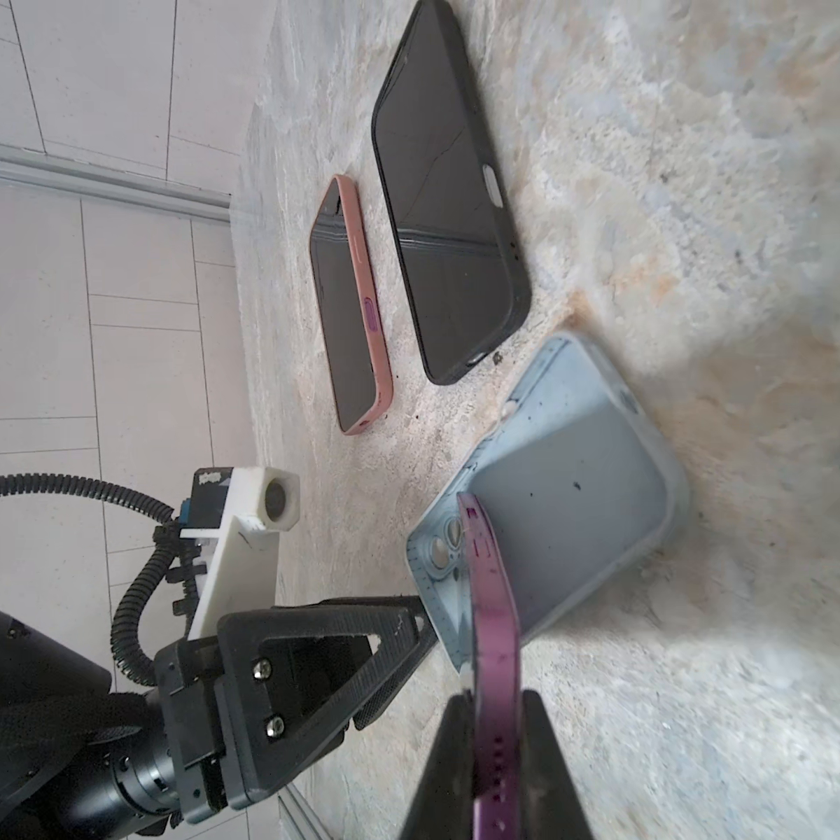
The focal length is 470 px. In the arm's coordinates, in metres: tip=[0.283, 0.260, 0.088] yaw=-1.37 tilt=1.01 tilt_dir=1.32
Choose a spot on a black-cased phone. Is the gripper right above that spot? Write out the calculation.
Black-cased phone: at (446, 204)
Where the gripper would land: (690, 622)
Offset right in the picture ≈ -0.113 m
Offset up in the picture ≈ 0.143 m
Picture right, in the arm's axes = (cos(yaw), sin(yaw)) = (cos(-1.37), sin(-1.37)) = (0.199, -0.980)
Picture up, in the arm's axes = (-sin(yaw), cos(yaw)) = (0.980, 0.199)
Move = offset right · picture right + offset up · picture up = -0.113 · (0.199, -0.980) + 0.143 · (0.980, 0.199) = (0.118, 0.139) m
Goal = tip + move = (0.283, 0.260) + (0.118, 0.139) = (0.401, 0.399) m
Distance to move = √(0.118² + 0.139²) = 0.182 m
Lined up (within 0.02 m)? 0.182 ≥ 0.02, so no
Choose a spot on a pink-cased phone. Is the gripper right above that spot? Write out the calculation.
Pink-cased phone: at (352, 306)
Where the gripper would land: (690, 622)
Offset right in the picture ≈ -0.222 m
Offset up in the picture ≈ 0.120 m
Picture right, in the arm's axes = (cos(yaw), sin(yaw)) = (cos(-1.37), sin(-1.37)) = (0.199, -0.980)
Picture up, in the arm's axes = (-sin(yaw), cos(yaw)) = (0.980, 0.199)
Move = offset right · picture right + offset up · picture up = -0.222 · (0.199, -0.980) + 0.120 · (0.980, 0.199) = (0.073, 0.241) m
Goal = tip + move = (0.283, 0.260) + (0.073, 0.241) = (0.356, 0.501) m
Distance to move = √(0.073² + 0.241²) = 0.252 m
Lined up (within 0.02 m)? 0.252 ≥ 0.02, so no
